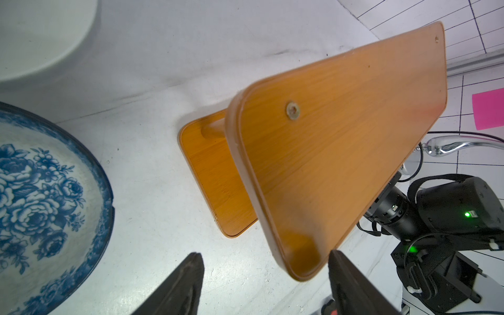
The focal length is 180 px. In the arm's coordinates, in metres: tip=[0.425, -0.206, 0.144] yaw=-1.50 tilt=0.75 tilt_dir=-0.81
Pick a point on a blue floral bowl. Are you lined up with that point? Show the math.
Blue floral bowl: at (56, 210)
Going straight down, the gripper lands at: (260, 258)
Offset right in the image ≈ -0.102 m
Offset up in the image ≈ 0.014 m
Image right, in the arm's axes = (cos(yaw), sin(yaw)) = (cos(-1.50), sin(-1.50)) = (0.071, -0.997)
Image up, in the arm's axes = (-sin(yaw), cos(yaw)) = (0.997, 0.071)
Move = offset right · image right + offset up · image up = -0.102 · (0.071, -0.997) + 0.014 · (0.997, 0.071) = (0.007, 0.103) m
New position = tip + move = (0.425, -0.206) + (0.007, 0.103) = (0.432, -0.103) m
Length of the move = √(0.007² + 0.103²) = 0.103 m
Lined up (within 0.02 m)? 0.103 ≥ 0.02, so no
